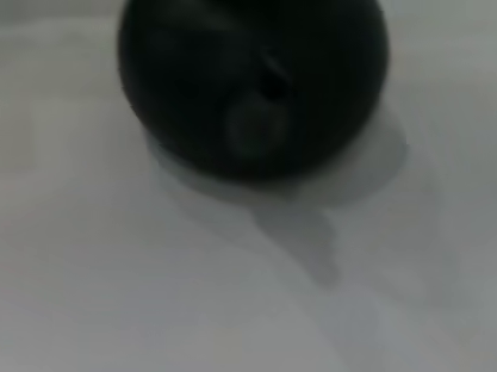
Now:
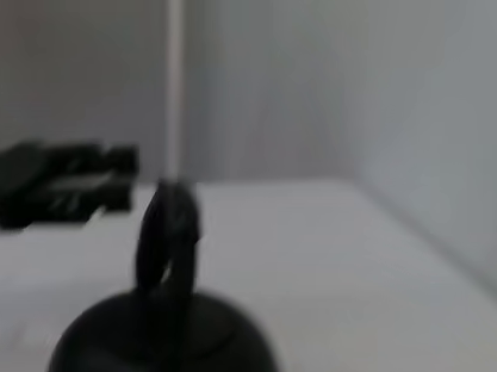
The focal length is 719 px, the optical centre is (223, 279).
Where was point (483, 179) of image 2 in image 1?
out of view
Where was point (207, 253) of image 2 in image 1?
out of view
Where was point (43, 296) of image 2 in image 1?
out of view
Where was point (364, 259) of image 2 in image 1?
out of view
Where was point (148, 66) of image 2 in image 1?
out of view
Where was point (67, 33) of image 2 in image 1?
out of view
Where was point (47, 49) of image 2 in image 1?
out of view
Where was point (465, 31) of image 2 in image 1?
out of view
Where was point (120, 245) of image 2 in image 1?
out of view
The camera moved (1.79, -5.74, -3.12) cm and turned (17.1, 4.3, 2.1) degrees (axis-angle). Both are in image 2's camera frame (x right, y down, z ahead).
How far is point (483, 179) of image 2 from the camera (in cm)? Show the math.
In image 1: out of view, so can't triangulate
Depth ≈ 58.7 cm
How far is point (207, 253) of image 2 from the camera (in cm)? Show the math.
In image 1: out of view, so can't triangulate
Depth ≈ 63.0 cm
